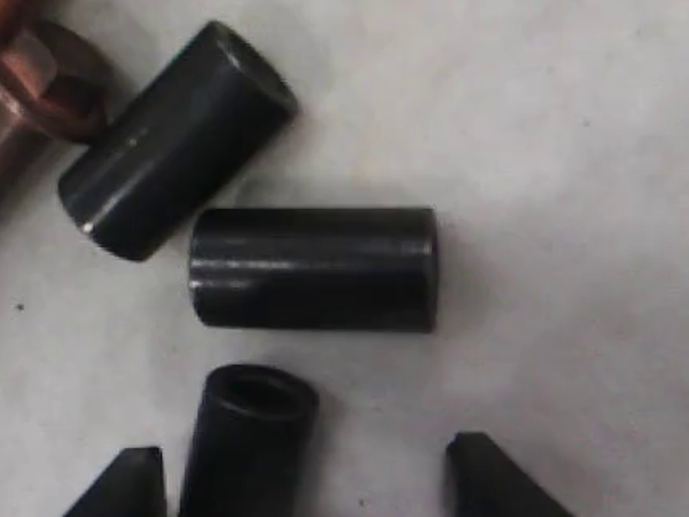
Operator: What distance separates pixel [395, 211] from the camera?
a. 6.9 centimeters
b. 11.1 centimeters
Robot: b
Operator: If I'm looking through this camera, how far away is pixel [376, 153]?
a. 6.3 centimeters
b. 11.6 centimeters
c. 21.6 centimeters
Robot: b
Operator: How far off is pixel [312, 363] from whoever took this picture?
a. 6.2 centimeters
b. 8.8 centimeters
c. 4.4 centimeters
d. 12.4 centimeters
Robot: d
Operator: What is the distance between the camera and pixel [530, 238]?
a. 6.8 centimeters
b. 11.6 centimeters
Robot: b
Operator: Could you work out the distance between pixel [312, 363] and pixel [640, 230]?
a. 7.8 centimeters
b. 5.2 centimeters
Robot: b
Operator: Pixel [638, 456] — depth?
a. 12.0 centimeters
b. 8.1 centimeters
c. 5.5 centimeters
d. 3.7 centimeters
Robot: a
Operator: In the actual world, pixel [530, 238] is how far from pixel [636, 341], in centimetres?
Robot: 2.1 centimeters
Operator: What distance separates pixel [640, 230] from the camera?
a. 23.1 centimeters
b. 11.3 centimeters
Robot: b
